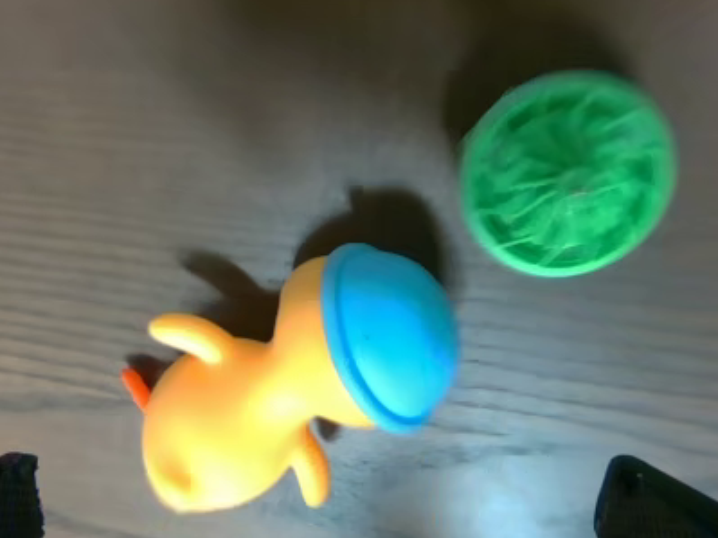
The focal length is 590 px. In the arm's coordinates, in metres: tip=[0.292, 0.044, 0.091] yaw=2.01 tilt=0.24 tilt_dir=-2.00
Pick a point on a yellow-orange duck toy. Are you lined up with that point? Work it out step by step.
Yellow-orange duck toy: pixel (355, 366)
Spot straight below the gripper: (337, 361)
Error right in the picture ≈ 0.004 m
Error up in the picture ≈ -0.001 m
Picture right, in the arm's axes = (cos(yaw), sin(yaw)) = (cos(2.01), sin(2.01)) = (-0.425, 0.905)
Picture up, in the arm's axes = (-sin(yaw), cos(yaw)) = (-0.905, -0.425)
Move = error right × picture right + error up × picture up = 0.004 × (-0.425, 0.905) + (-0.001) × (-0.905, -0.425) = (-0.001, 0.004) m
Target = tip + move = (0.292, 0.044) + (-0.001, 0.004) = (0.291, 0.048) m
Length of the move = √((-0.001)² + 0.004²) = 0.004 m
Lined up (within 0.02 m)? 0.004 < 0.02, so yes
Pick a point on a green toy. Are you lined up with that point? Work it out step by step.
Green toy: pixel (567, 159)
Spot straight below the gripper: (337, 361)
Error right in the picture ≈ 0.054 m
Error up in the picture ≈ 0.049 m
Picture right, in the arm's axes = (cos(yaw), sin(yaw)) = (cos(2.01), sin(2.01)) = (-0.425, 0.905)
Picture up, in the arm's axes = (-sin(yaw), cos(yaw)) = (-0.905, -0.425)
Move = error right × picture right + error up × picture up = 0.054 × (-0.425, 0.905) + 0.049 × (-0.905, -0.425) = (-0.067, 0.028) m
Target = tip + move = (0.292, 0.044) + (-0.067, 0.028) = (0.225, 0.072) m
Length of the move = √((-0.067)² + 0.028²) = 0.073 m
Lined up (within 0.02 m)? 0.073 ≥ 0.02, so no
